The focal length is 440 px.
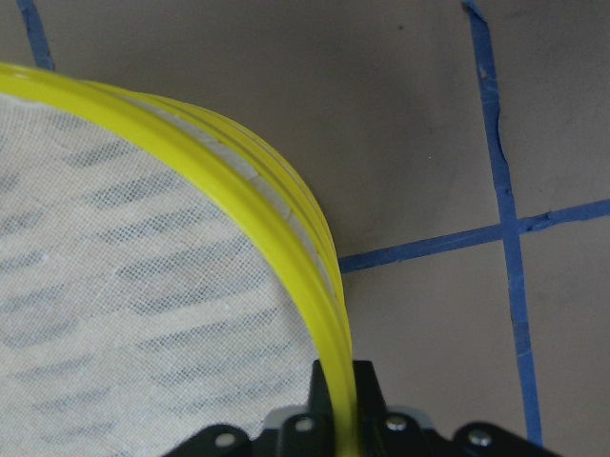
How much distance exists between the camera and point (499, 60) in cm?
24.8

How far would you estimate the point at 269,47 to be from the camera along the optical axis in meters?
0.247

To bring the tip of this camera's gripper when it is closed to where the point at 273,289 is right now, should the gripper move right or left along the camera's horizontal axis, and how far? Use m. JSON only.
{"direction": "left", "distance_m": 0.023}

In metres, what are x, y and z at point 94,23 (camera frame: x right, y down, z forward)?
(-0.118, -0.114, 0.245)

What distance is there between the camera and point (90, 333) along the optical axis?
16.4 cm

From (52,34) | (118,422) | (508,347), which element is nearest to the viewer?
(118,422)

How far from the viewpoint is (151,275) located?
0.155 metres

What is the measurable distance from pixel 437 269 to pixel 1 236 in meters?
0.224

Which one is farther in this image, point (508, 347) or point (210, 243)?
point (508, 347)

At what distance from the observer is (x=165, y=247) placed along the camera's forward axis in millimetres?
151

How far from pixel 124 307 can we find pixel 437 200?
184 millimetres

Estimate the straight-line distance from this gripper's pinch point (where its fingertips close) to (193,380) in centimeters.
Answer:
5.4

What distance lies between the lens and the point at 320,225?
0.713 ft

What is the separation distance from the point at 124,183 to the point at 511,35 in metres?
0.221

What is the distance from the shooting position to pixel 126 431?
0.563 ft

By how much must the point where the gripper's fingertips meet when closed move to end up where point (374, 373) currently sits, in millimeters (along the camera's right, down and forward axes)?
(10, -10, -15)

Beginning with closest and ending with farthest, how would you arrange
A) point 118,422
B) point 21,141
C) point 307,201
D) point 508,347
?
point 21,141 < point 118,422 < point 307,201 < point 508,347

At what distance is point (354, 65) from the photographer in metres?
0.249

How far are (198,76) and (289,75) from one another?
0.051 metres

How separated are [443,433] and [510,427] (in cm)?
4.5

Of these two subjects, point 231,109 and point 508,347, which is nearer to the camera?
point 231,109

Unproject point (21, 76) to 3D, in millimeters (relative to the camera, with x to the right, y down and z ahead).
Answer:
(-72, -38, 111)

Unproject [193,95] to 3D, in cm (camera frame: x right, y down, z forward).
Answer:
(-6.4, -7.6, 25.3)

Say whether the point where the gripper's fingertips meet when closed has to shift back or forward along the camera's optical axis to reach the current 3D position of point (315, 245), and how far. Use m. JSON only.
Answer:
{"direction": "back", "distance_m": 0.018}

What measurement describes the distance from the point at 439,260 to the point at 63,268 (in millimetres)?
204

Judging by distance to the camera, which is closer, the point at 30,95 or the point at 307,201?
the point at 30,95

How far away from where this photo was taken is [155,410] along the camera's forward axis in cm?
17.0
